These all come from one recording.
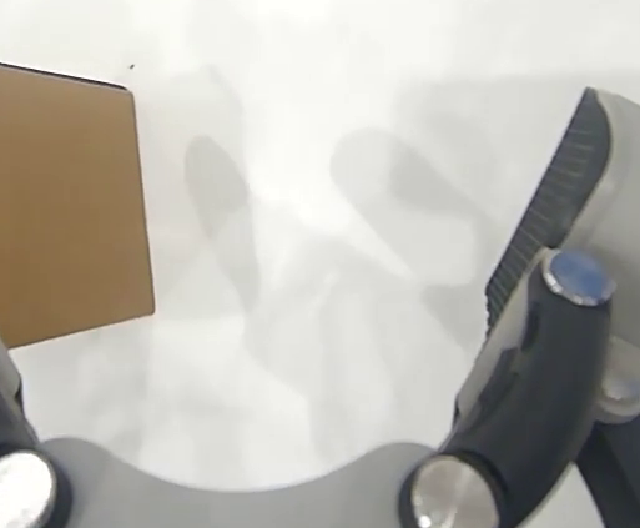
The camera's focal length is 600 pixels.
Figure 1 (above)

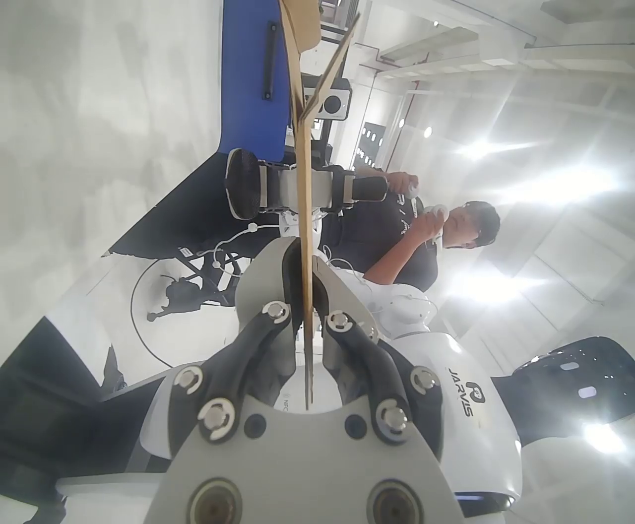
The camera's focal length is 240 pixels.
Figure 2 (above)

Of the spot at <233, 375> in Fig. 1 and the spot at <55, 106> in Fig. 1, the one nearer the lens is the spot at <55, 106> in Fig. 1.
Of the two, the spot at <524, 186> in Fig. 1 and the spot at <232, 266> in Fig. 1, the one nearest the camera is the spot at <524, 186> in Fig. 1.
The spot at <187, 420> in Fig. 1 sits 209 mm from the camera.
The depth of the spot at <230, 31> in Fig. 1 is 191 mm.
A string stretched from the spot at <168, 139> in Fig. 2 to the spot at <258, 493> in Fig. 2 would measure 392 mm.
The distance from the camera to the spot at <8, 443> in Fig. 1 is 69 mm.
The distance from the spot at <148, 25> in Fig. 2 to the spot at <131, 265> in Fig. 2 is 1475 mm.
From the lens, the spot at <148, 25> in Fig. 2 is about 225 mm away.
